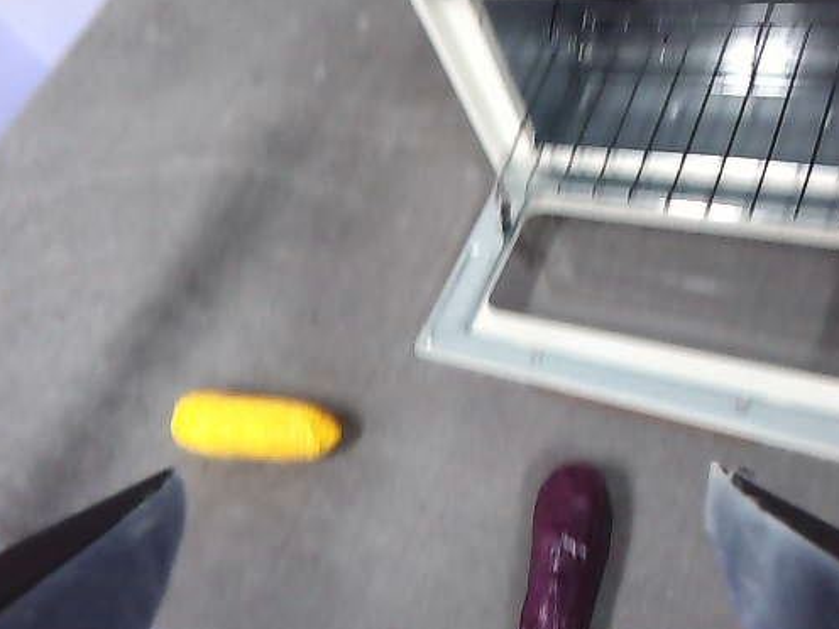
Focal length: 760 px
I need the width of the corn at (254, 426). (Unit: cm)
4.5 cm, roughly.
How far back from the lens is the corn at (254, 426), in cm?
The corn at (254, 426) sits about 50.8 cm away.
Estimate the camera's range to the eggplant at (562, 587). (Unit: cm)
I'd estimate 39.7 cm.
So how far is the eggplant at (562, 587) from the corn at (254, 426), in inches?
~9.1 in
